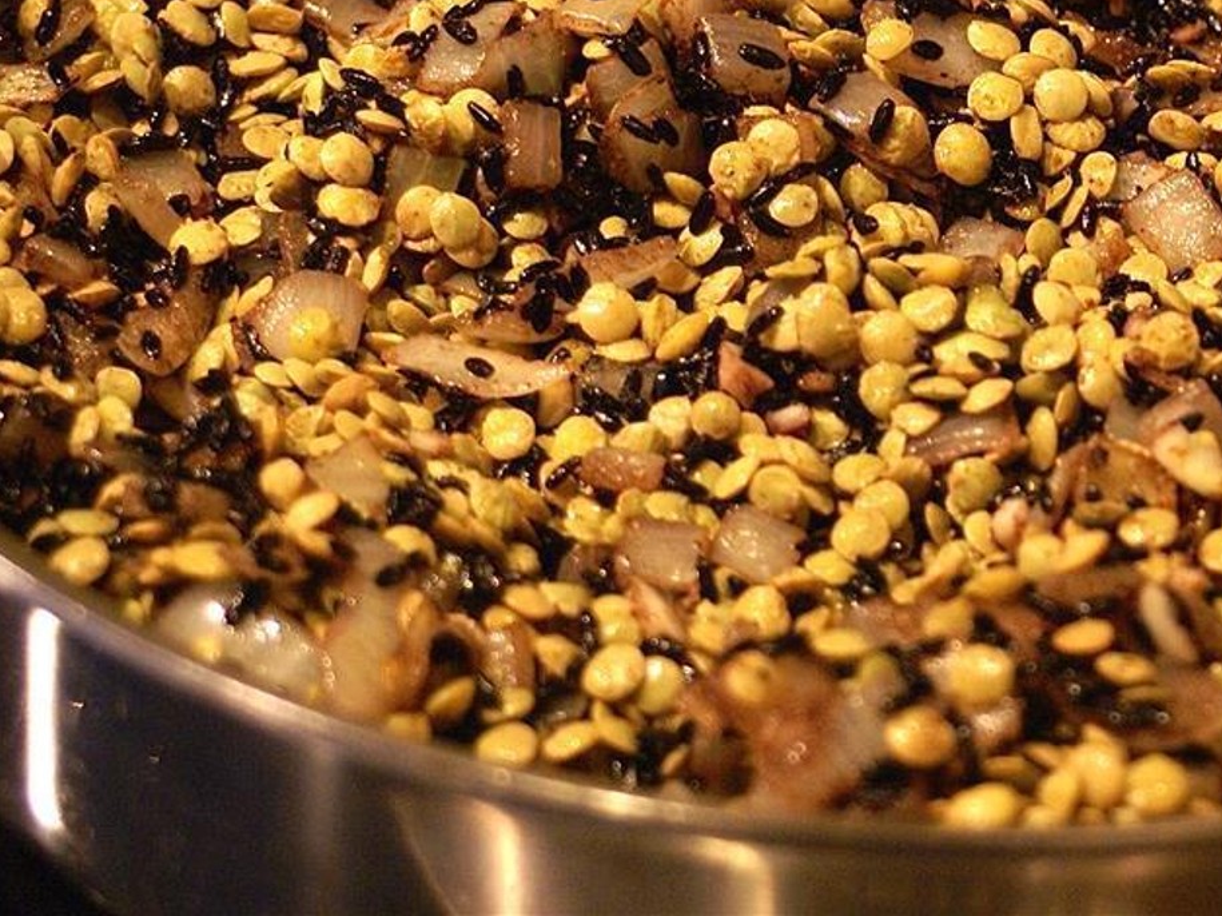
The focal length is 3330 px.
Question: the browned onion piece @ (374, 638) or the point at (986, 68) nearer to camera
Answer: The browned onion piece @ (374, 638).

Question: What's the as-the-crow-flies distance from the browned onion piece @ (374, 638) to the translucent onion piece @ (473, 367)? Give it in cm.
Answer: 3.9 cm.

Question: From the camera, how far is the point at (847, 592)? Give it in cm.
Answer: 28.6 cm.

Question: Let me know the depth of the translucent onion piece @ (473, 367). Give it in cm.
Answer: 30.8 cm.

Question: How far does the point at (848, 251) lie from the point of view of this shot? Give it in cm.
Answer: 31.2 cm.

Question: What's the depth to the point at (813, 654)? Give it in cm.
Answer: 27.4 cm.

